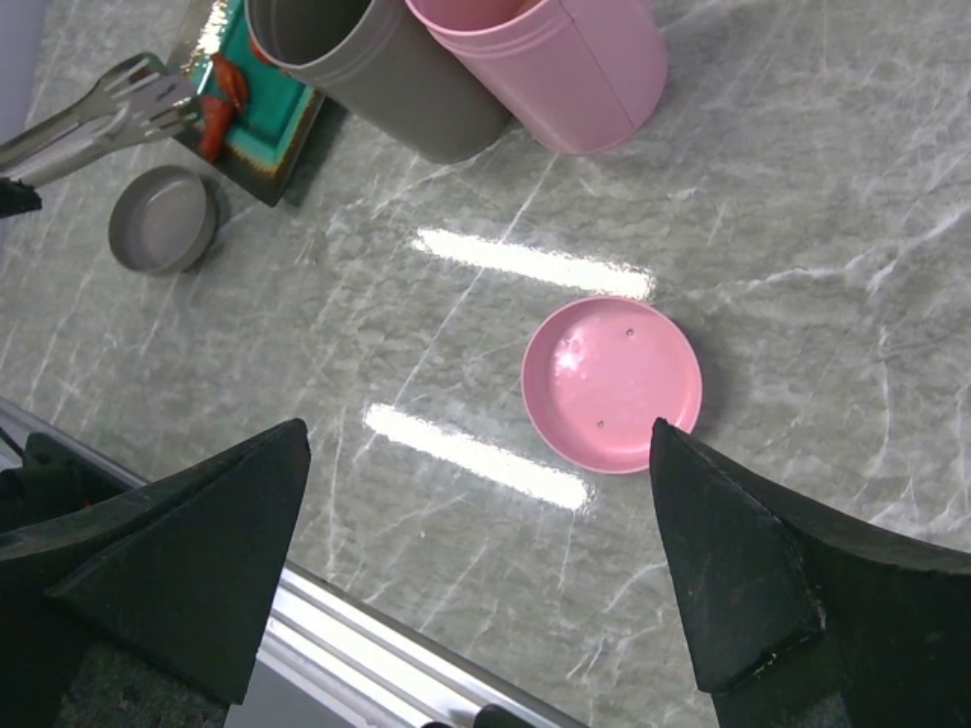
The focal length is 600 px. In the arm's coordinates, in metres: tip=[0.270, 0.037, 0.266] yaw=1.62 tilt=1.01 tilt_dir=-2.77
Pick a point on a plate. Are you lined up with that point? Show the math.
Plate: at (612, 367)
Spot straight below the gripper: (672, 412)
Error right in the picture ≈ -0.036 m
Error up in the picture ≈ 0.028 m
Picture right, in the arm's axes = (cos(yaw), sin(yaw)) = (cos(1.62), sin(1.62)) = (-0.049, 0.999)
Picture up, in the arm's axes = (-sin(yaw), cos(yaw)) = (-0.999, -0.049)
Move = error right · picture right + error up · picture up = -0.036 · (-0.049, 0.999) + 0.028 · (-0.999, -0.049) = (-0.026, -0.037) m
Target = tip + move = (0.270, 0.037) + (-0.026, -0.037) = (0.244, 0.000) m
Length of the move = √((-0.026)² + (-0.037)²) = 0.045 m
Lined up (within 0.02 m)? 0.045 ≥ 0.02, so no
